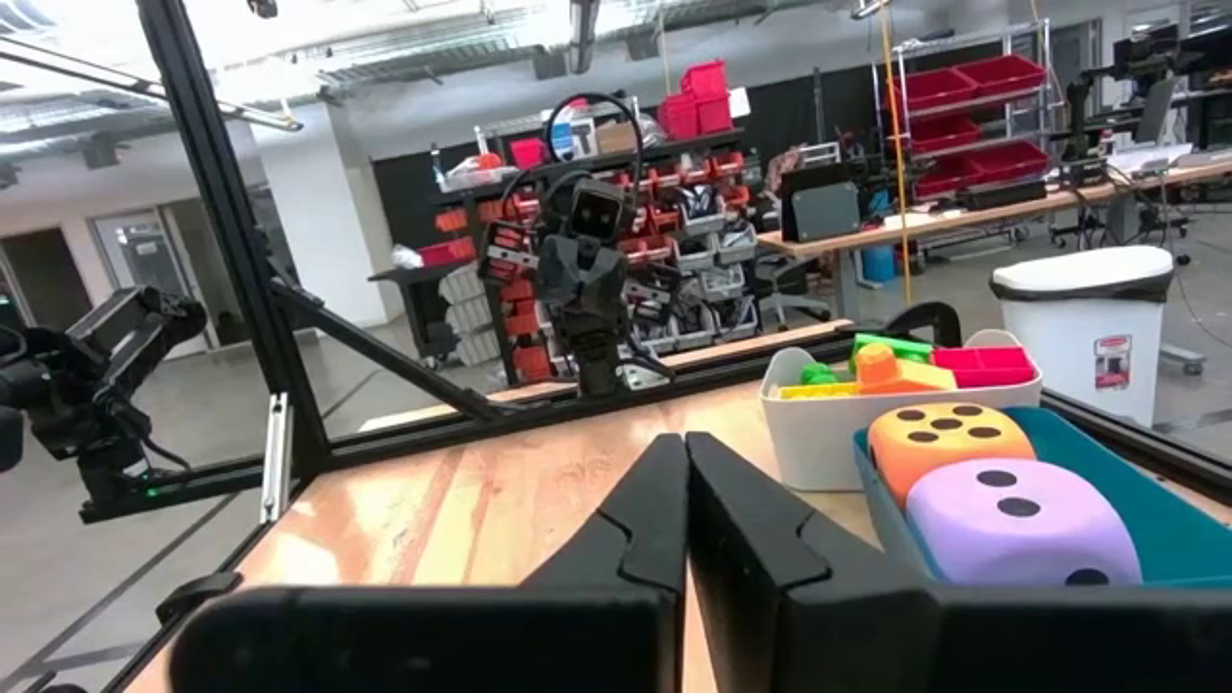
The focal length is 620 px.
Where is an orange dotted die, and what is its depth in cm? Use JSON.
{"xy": [926, 436], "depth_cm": 36.8}
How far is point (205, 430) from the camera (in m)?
3.666
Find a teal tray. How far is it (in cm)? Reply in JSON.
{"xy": [1182, 541], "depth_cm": 27.9}
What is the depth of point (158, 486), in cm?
75.8
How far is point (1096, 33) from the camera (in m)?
4.429
